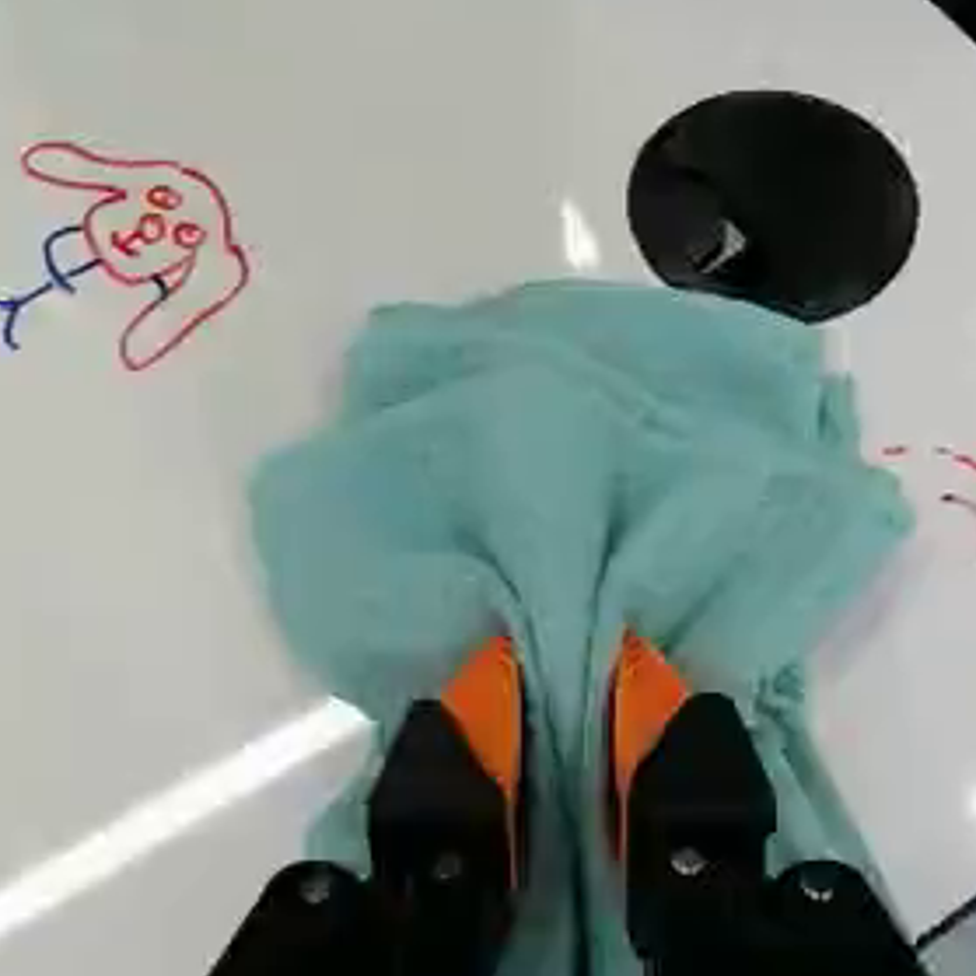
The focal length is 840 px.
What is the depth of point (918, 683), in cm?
21.0
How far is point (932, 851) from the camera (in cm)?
19.7
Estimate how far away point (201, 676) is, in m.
0.217
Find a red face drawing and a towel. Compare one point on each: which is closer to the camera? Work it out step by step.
Red face drawing: at (155, 225), depth ≈ 26.6 cm
Towel: at (550, 463), depth ≈ 19.5 cm
Depths: 19.5 < 26.6
Answer: towel
